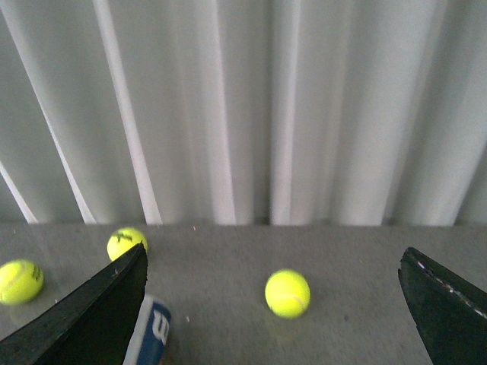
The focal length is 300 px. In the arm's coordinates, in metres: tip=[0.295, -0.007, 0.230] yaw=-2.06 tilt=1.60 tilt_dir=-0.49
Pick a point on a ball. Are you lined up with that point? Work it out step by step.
Ball: pixel (288, 292)
Spot straight below the gripper: below the picture
Offset right in the picture ≈ 0.036 m
Offset up in the picture ≈ 0.238 m
Picture right, in the arm's axes = (cos(yaw), sin(yaw)) = (cos(-2.06), sin(-2.06)) = (-0.470, -0.883)
Picture up, in the arm's axes = (-sin(yaw), cos(yaw)) = (0.883, -0.470)
Move = offset right * picture right + offset up * picture up = 0.036 * (-0.470, -0.883) + 0.238 * (0.883, -0.470) = (0.193, -0.144) m
New position = tip + move = (0.295, -0.007) + (0.193, -0.144) = (0.488, -0.151) m
Distance to move = sqrt(0.193^2 + (-0.144)^2) = 0.241 m
Lined up (within 0.02 m)? 0.241 >= 0.02, so no
